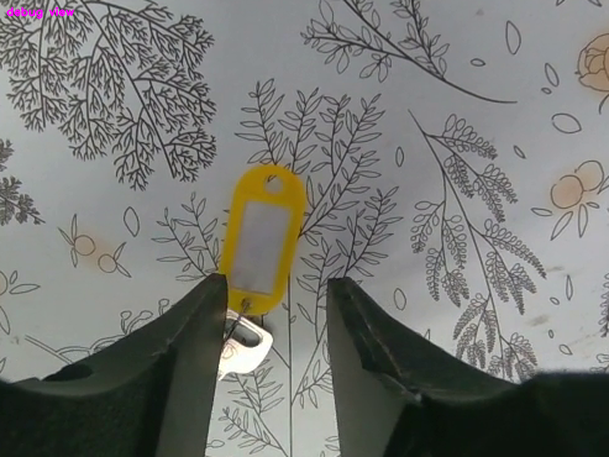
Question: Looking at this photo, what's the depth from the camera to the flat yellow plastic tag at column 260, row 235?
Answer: 150 millimetres

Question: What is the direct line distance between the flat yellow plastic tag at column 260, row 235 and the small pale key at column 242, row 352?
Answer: 41 millimetres

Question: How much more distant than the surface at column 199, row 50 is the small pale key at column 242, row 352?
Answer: 28 millimetres

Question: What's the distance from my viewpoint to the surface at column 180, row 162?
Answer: 142 millimetres

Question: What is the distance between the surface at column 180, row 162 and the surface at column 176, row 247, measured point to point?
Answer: 27 millimetres

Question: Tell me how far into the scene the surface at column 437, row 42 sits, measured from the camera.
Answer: 136 millimetres

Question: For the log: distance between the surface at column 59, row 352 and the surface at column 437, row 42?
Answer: 155 millimetres

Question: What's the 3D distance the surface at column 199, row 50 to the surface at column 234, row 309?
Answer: 80 millimetres

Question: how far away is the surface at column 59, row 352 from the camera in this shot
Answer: 159 millimetres

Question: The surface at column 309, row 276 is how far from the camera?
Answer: 156 millimetres

